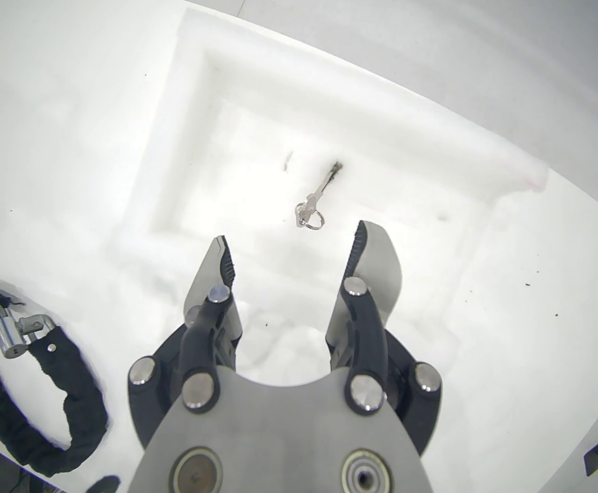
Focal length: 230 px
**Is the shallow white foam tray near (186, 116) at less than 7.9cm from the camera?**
no

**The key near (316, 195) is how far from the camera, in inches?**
7in

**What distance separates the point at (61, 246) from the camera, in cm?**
20cm

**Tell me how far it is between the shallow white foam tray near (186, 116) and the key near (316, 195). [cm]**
10cm

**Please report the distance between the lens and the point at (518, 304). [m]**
0.19m

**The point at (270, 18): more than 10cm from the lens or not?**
yes

